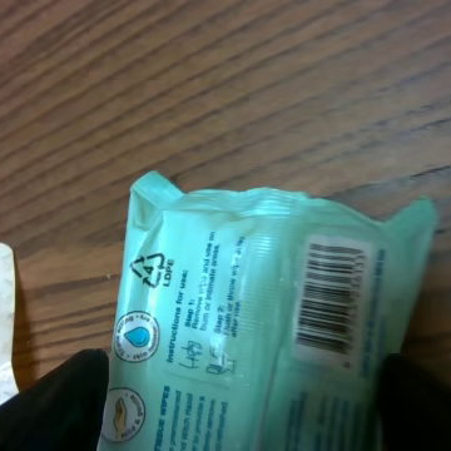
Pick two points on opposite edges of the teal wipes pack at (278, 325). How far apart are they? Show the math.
Physical size ~ 7.1 cm
Endpoints: (117, 310), (404, 338)
Apparent size = sqrt((404 - 117)**2 + (338 - 310)**2) = 288 px
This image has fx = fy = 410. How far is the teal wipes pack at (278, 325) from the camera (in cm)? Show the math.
Depth = focal length * physical size / apparent size = 410 * 7.1 / 288 = 10.1 cm
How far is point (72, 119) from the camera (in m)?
0.143
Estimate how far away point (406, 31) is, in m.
0.114
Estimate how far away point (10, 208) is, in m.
0.146
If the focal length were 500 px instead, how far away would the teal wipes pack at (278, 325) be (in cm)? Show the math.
Depth = focal length * physical size / apparent size = 500 * 7.1 / 288 = 12.3 cm
